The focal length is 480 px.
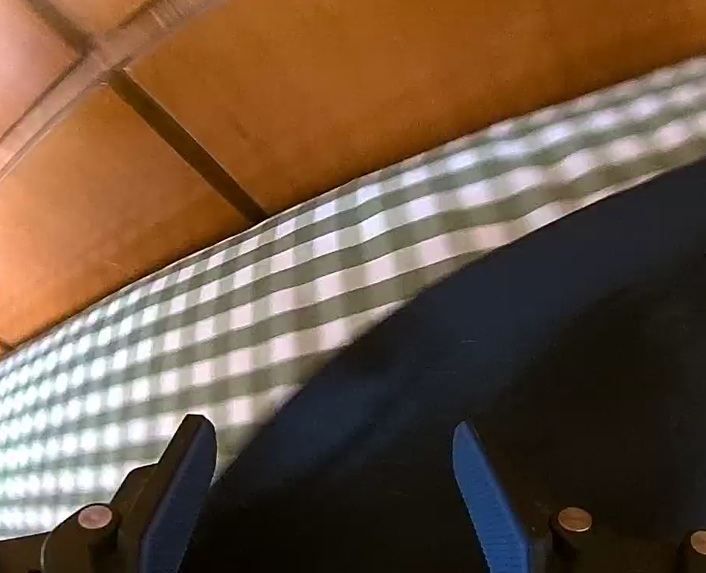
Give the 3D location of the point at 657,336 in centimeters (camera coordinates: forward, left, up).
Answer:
(15.4, -11.7, -1.9)

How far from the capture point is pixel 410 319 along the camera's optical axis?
208mm

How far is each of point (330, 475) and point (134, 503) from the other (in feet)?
0.405

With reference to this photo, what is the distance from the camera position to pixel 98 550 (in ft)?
0.196

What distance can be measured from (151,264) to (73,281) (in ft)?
0.288

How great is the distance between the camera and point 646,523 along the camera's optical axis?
0.407 ft

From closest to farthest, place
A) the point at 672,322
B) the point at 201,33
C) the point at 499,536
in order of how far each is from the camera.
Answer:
the point at 499,536
the point at 672,322
the point at 201,33

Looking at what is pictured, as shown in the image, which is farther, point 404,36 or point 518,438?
point 404,36

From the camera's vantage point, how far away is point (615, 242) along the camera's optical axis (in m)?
0.180

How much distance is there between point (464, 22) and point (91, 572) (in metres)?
0.283

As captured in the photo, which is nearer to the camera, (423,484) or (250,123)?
(423,484)

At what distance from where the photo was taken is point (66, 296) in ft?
1.313

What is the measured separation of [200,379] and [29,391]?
25.2cm

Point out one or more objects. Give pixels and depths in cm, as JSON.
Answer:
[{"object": "dark pants", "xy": [607, 390], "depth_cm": 15.4}, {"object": "checked cover", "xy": [152, 353], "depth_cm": 31.4}]

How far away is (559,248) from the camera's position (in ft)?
0.625

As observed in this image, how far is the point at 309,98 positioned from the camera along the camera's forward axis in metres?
0.270

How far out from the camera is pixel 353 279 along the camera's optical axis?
260 millimetres

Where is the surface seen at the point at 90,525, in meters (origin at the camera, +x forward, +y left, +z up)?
(0.063, 0.043, -0.040)
